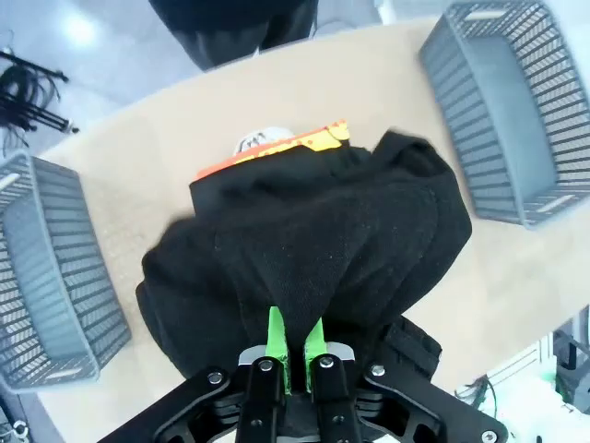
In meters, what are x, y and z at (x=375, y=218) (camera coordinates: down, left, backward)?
(-0.002, -0.032, -0.129)

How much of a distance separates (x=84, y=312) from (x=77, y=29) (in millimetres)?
1682

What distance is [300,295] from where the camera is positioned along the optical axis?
12.2 cm

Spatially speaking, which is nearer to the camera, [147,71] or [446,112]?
[446,112]

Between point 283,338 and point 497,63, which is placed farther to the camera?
point 497,63

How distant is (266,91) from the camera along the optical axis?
0.44m

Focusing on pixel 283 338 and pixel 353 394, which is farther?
pixel 283 338

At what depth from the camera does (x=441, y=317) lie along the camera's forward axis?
0.46 m

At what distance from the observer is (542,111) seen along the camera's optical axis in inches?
17.22

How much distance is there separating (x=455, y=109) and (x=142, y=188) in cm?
45.0

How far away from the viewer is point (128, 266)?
44.3 cm

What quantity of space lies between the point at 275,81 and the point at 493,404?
2.694 feet

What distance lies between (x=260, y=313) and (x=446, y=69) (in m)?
0.41

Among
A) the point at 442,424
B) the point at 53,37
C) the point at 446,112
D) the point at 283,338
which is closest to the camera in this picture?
the point at 442,424

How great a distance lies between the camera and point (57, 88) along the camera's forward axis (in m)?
1.26

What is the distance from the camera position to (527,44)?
40.0cm

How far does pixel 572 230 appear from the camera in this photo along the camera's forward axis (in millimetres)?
463

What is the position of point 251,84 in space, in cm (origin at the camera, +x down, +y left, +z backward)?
(-19.3, 6.0, -43.7)

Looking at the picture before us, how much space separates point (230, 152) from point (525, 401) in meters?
0.82

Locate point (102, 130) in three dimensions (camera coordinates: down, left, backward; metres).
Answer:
(-0.139, 0.289, -0.434)

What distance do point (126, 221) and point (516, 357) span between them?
849mm

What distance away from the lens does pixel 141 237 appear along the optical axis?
1.451 ft

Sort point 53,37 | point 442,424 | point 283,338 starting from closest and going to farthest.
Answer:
point 442,424, point 283,338, point 53,37
